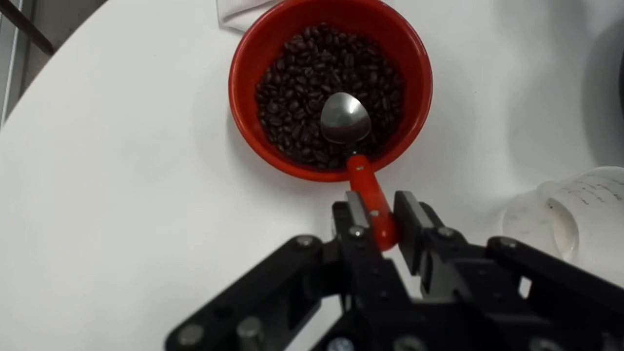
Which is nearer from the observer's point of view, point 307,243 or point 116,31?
point 307,243

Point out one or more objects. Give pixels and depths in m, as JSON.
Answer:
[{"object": "beans", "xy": [298, 87], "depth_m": 0.302}, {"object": "bowl", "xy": [243, 98], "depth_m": 0.289}]

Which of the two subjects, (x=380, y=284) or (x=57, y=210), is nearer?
(x=380, y=284)

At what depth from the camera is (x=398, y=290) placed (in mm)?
93

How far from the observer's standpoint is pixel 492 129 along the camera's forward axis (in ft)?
1.065

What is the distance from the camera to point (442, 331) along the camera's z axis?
8.8cm

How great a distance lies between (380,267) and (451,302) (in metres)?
0.022

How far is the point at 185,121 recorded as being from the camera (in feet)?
1.109

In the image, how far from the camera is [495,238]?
0.126 m

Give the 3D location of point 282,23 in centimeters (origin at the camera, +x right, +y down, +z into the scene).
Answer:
(-2.3, -12.6, 29.5)

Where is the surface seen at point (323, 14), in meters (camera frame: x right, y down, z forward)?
(0.010, -0.134, 0.298)

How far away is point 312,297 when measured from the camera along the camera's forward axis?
0.122m

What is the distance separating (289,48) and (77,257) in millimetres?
267

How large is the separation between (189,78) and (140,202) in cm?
12.6

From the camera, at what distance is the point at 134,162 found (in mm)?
335

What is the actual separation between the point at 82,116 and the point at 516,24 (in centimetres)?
42.5

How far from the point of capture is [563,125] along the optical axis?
1.058 ft

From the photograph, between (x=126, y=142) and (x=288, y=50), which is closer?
(x=288, y=50)
